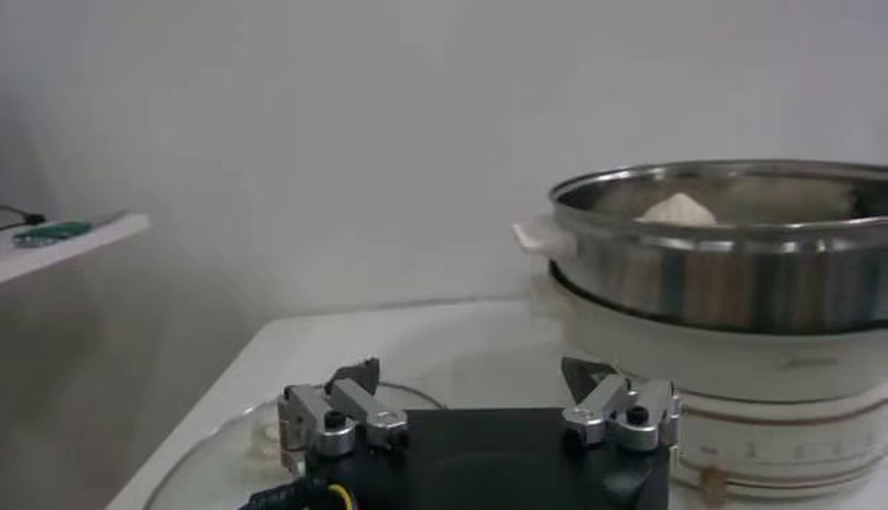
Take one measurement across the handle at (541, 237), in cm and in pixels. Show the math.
Actual span ≈ 5.2 cm
Endpoints: (516, 237), (575, 237)
Apparent span = 575 − 516 = 59 px
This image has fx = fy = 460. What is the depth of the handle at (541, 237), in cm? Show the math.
Depth = focal length × actual span / apparent span = 460 × 5.2 / 59 = 40.5 cm
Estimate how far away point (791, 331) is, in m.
0.292
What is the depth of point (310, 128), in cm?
68.2
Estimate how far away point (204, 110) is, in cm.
67.5
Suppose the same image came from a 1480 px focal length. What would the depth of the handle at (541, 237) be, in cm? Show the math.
Depth = focal length × actual span / apparent span = 1480 × 5.2 / 59 = 130.4 cm
